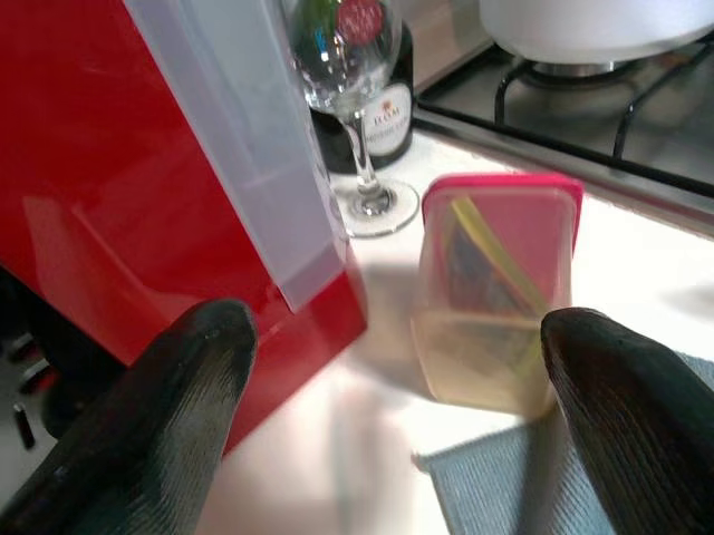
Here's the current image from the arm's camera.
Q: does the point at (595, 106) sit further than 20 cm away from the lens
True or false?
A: true
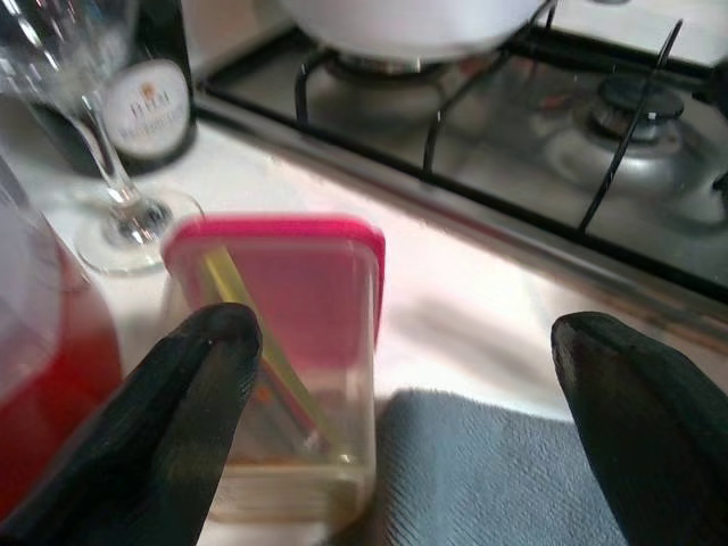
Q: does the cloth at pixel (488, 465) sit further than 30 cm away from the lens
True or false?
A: false
